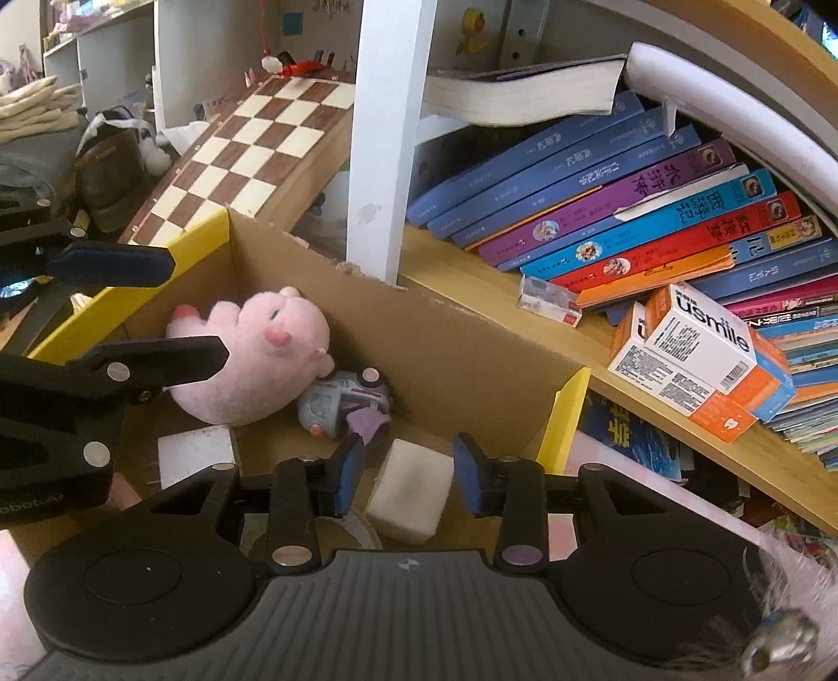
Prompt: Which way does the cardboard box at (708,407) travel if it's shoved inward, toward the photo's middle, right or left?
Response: left

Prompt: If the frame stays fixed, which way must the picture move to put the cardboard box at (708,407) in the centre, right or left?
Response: left

